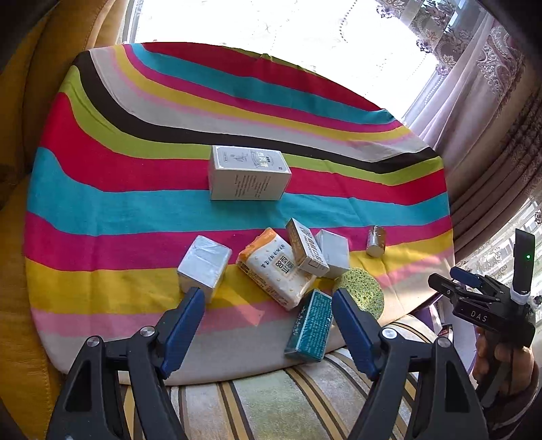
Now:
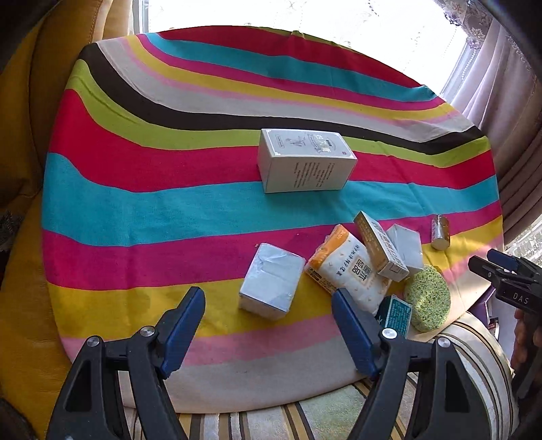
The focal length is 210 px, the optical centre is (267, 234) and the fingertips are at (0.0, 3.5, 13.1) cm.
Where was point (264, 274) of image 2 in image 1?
[195, 258]
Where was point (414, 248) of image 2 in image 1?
[341, 251]
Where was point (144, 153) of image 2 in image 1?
[115, 158]
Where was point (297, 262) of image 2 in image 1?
[224, 252]
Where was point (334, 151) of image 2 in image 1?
[271, 166]
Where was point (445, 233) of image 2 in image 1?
[380, 241]
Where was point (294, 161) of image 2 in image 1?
[235, 174]
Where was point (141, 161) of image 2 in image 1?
[112, 165]
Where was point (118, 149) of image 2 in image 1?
[94, 152]
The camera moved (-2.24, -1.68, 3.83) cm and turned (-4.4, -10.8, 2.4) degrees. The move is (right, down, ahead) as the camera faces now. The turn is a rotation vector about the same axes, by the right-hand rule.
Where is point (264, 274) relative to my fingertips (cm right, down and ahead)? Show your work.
Match in image 1: (195, 258)
Lens distortion: small
Corrected for the turn = (195, 258) rotated by (4.4, 10.8, -2.4) degrees = (238, 243)
Shift in y = 243 - 274 = -31 px
Pixels from centre = 243 - 234 = 9 px
Depth = (focal length × move down - pixels from centre × move ahead) / shift = (210 × (-1.68) - 9 × 3.83) / (-31) = (-352.8 - 34.47) / (-31) = -387.27 / (-31) = 12.5 cm
Right of the camera = (x - centre x) × depth / focal length = (264 - 267) × 12.5 / 210 = -0.2 cm
Down from the camera = (y - centre y) × depth / focal length = (274 - 234) × 12.5 / 210 = 2.4 cm
From the fingertips = (right, down, depth) - fingertips = (-0.2, 2.4, 12.5) - (0.0, 3.5, 13.1) = (-0.2, -1.1, -0.6) cm
If I closed now, would that point be between the fingertips? maybe
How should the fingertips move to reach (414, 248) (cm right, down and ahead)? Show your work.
Match in image 1: (341, 251)
Lens distortion: too large to triangulate
Depth ≈ 17.5 cm
Right of the camera ≈ 15.1 cm
Down from the camera ≈ 1.5 cm
From the fingertips = (right, down, depth) - fingertips = (15.1, 1.5, 17.5) - (0.0, 3.5, 13.1) = (15.1, -2.0, 4.4) cm
If I closed now, would that point be between the fingertips? no
